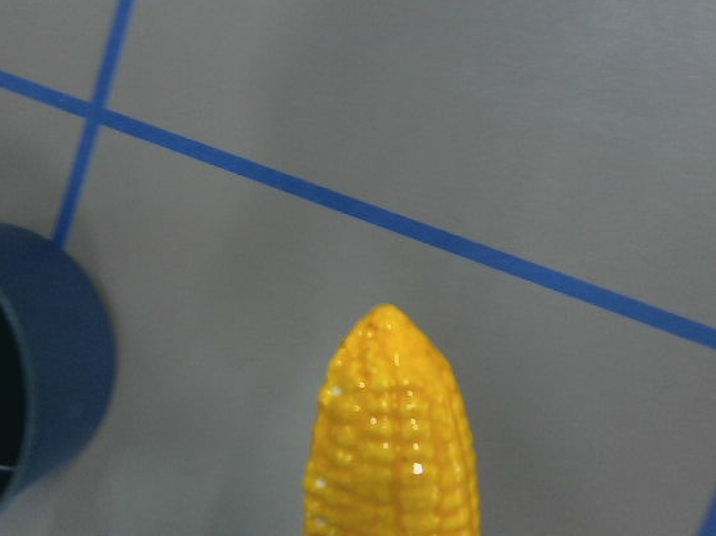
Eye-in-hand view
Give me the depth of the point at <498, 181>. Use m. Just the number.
0.32

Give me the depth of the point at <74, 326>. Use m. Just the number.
0.32

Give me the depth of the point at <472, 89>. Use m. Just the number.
0.32

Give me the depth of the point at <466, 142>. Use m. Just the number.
0.32

